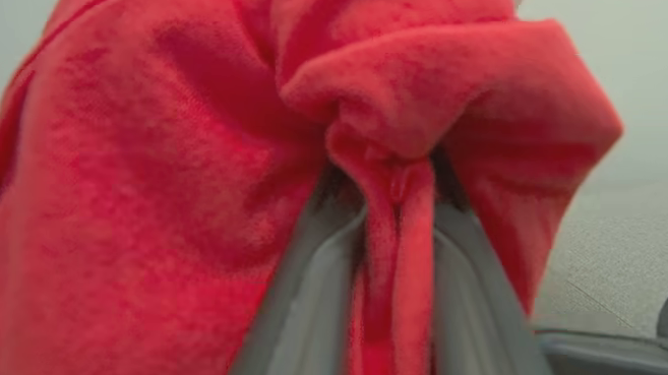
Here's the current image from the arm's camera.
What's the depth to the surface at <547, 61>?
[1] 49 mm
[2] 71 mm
[2] 71 mm
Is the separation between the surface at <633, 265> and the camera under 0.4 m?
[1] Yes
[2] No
[2] No
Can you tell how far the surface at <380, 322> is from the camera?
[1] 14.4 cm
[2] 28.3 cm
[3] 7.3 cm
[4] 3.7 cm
[3] 7.3 cm
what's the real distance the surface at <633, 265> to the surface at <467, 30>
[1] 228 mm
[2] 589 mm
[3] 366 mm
[2] 589 mm
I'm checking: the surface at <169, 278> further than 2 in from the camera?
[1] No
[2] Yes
[2] Yes
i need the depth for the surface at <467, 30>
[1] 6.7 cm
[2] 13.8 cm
[1] 6.7 cm
